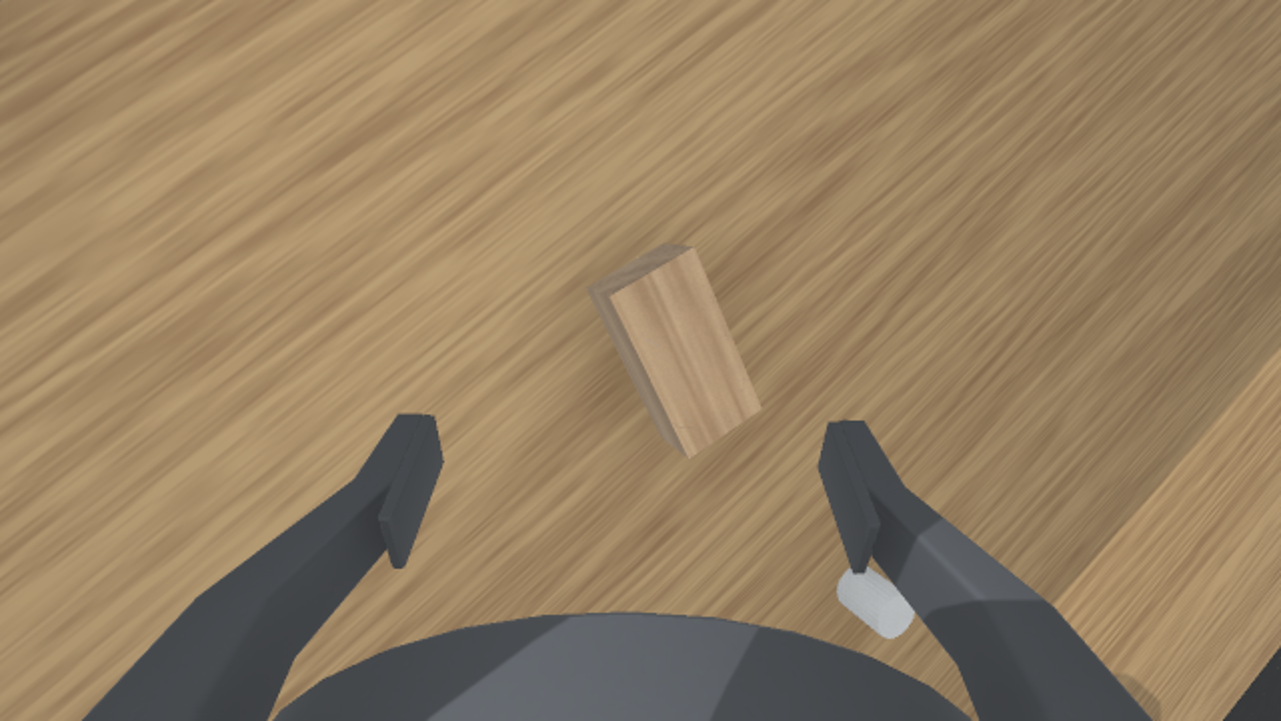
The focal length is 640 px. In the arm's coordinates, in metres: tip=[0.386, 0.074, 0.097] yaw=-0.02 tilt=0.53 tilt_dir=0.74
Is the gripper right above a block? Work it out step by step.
Block: pixel (677, 347)
Spot straight below the gripper: (536, 359)
Error right in the image ≈ 0.038 m
Error up in the image ≈ 0.006 m
Image right, in the arm's axes = (cos(yaw), sin(yaw)) = (cos(-0.02), sin(-0.02)) = (1.000, -0.020)
Image up, in the arm's axes = (-sin(yaw), cos(yaw)) = (0.020, 1.000)
Move = error right × image right + error up × image up = 0.038 × (1.000, -0.020) + 0.006 × (0.020, 1.000) = (0.038, 0.005) m
New position = tip + move = (0.386, 0.074) + (0.038, 0.005) = (0.424, 0.079) m
Distance to move = √(0.038² + 0.005²) = 0.038 m
Lined up (within 0.02 m)? 0.038 ≥ 0.02, so no
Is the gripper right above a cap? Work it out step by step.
Cap: pixel (875, 601)
Spot straight below the gripper: (536, 359)
Error right in the image ≈ 0.130 m
Error up in the image ≈ -0.104 m
Image right, in the arm's axes = (cos(yaw), sin(yaw)) = (cos(-0.02), sin(-0.02)) = (1.000, -0.020)
Image up, in the arm's axes = (-sin(yaw), cos(yaw)) = (0.020, 1.000)
Move = error right × image right + error up × image up = 0.130 × (1.000, -0.020) + (-0.104) × (0.020, 1.000) = (0.128, -0.107) m
New position = tip + move = (0.386, 0.074) + (0.128, -0.107) = (0.514, -0.033) m
Distance to move = √(0.128² + (-0.107)²) = 0.167 m
Lined up (within 0.02 m)? 0.167 ≥ 0.02, so no
